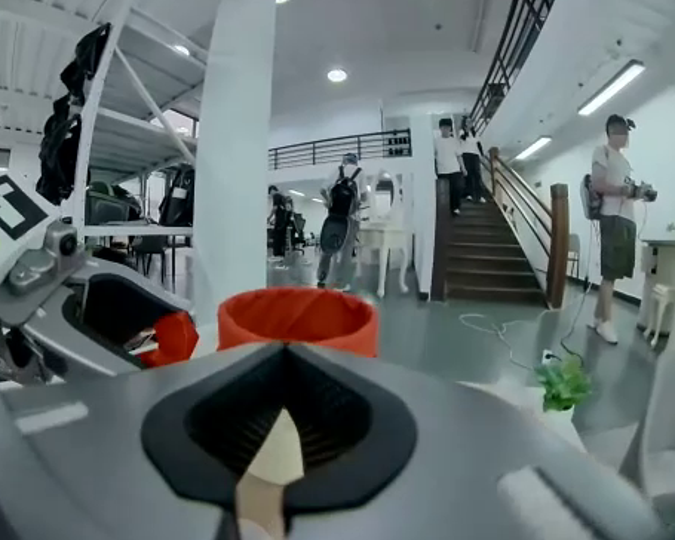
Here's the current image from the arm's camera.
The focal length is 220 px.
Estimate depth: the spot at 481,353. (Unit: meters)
1.45m.
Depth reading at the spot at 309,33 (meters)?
3.32m.
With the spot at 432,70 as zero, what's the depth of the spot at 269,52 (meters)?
-3.72m.
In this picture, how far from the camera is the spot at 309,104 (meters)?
5.59m.
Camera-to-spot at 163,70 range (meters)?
0.63m.
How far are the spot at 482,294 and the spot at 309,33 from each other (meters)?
5.93m.
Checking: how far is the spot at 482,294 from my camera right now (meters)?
2.45m.
